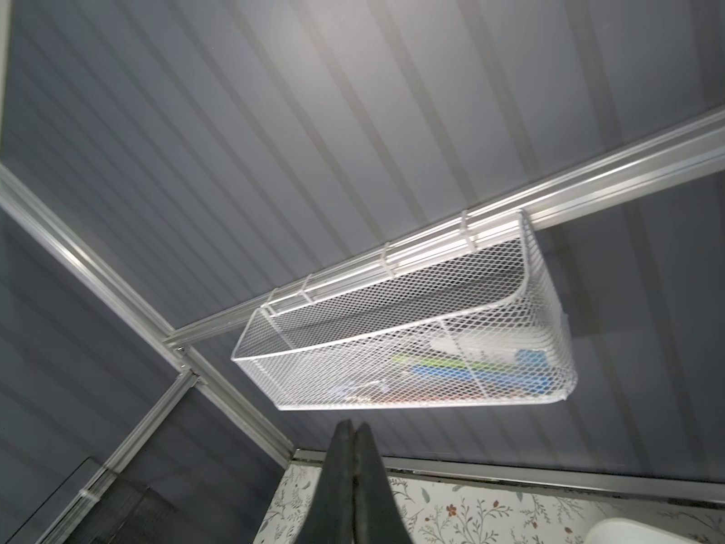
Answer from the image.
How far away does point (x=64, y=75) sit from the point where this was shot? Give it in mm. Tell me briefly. Measured from the camera, point (x=64, y=75) is 391 mm away.
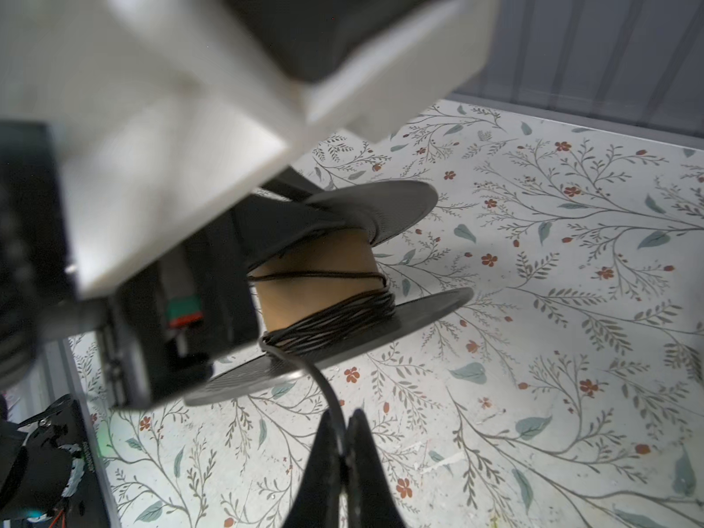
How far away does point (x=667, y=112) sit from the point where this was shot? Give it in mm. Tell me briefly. Measured from the camera, point (x=667, y=112) is 377 mm away.
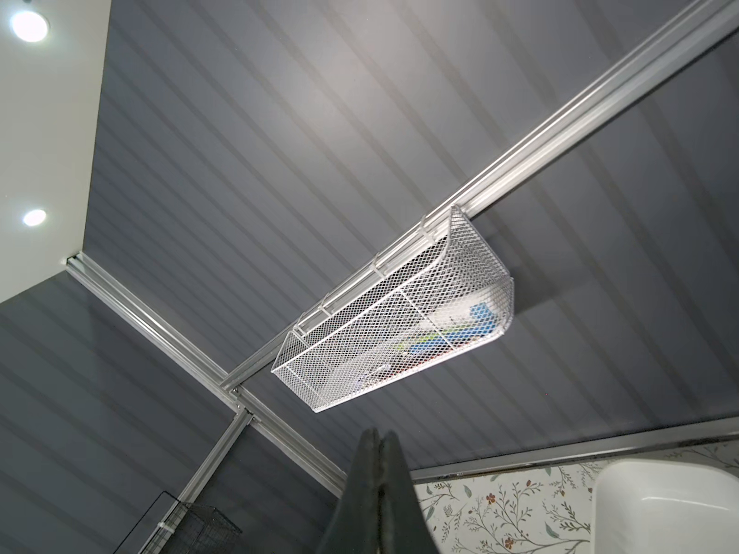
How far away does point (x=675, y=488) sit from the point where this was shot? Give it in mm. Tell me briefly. Measured from the camera, point (x=675, y=488) is 380 mm away.
